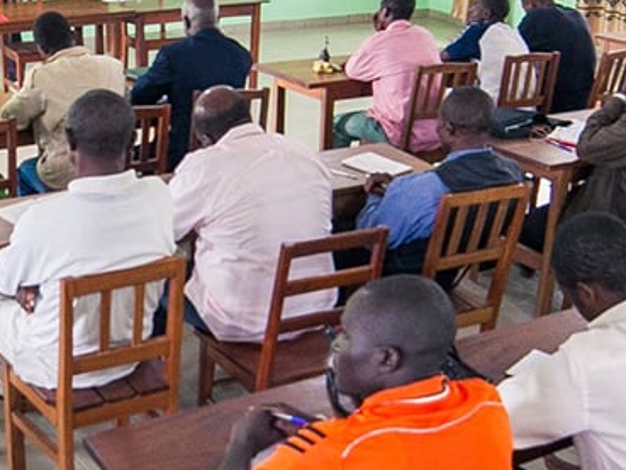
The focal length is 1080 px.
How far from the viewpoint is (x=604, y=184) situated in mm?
4231

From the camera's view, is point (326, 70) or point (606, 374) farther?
point (326, 70)

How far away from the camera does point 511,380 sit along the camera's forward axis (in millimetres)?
2008

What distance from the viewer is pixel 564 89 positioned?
5922 mm

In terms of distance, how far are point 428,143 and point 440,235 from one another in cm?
213

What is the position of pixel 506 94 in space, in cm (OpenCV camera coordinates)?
(99, -70, 546)

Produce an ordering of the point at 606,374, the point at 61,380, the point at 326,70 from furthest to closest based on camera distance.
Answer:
the point at 326,70 → the point at 61,380 → the point at 606,374

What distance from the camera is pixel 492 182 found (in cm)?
346

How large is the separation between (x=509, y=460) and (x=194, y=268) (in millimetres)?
1882

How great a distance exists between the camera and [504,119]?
4.80 m

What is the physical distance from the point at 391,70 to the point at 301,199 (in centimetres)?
221

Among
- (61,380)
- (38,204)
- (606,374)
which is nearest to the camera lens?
(606,374)

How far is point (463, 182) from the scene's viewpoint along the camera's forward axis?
3.46 metres

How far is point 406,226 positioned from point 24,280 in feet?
3.94

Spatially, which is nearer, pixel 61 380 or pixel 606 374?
pixel 606 374

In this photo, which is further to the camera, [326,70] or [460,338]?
[326,70]

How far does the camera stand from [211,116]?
3485 millimetres

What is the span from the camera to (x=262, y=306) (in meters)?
3.26

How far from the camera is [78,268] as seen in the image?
9.40ft

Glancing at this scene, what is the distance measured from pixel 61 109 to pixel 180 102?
0.65 m

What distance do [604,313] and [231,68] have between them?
126 inches

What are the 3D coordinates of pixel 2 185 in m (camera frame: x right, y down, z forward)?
(-1.13, -0.17, 4.11)

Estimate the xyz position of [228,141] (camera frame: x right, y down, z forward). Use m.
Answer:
(-0.24, -0.27, 3.27)
